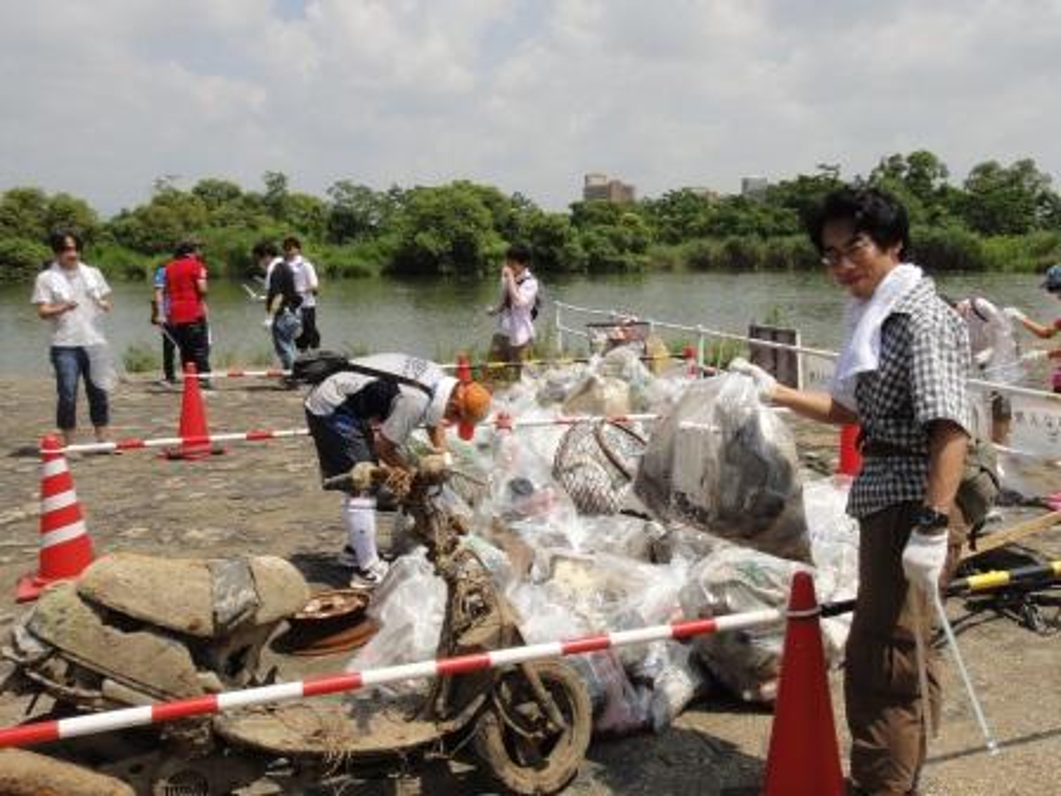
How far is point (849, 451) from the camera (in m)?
6.859
